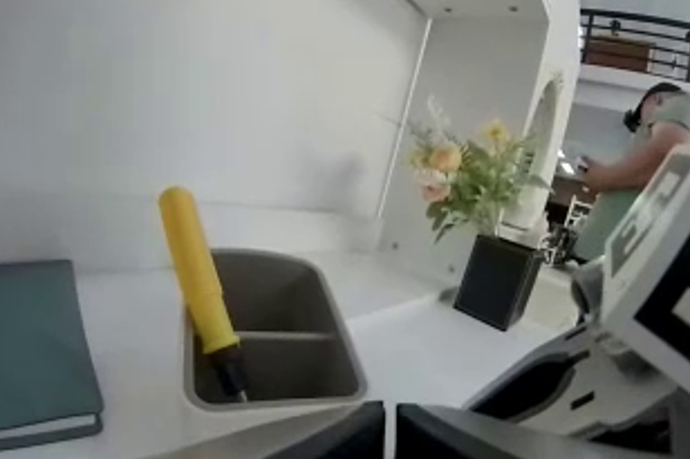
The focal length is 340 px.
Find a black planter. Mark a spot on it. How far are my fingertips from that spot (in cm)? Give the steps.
Where the fingertips would meet: at (411, 392), depth ≈ 11.0 cm
Black planter: at (502, 272), depth ≈ 46.1 cm
Ahead = object depth - fingertip depth = 46.1 - 11.0 = 35.1 cm
Right of the fingertips ≈ 15.4 cm
Down from the fingertips ≈ -0.4 cm
Distance = √(ahead² + right² + down²) = √(35.1² + 15.4² + (-0.4)²) = 38.3 cm
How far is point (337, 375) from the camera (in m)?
0.18
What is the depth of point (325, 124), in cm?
52.2
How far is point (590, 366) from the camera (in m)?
0.13
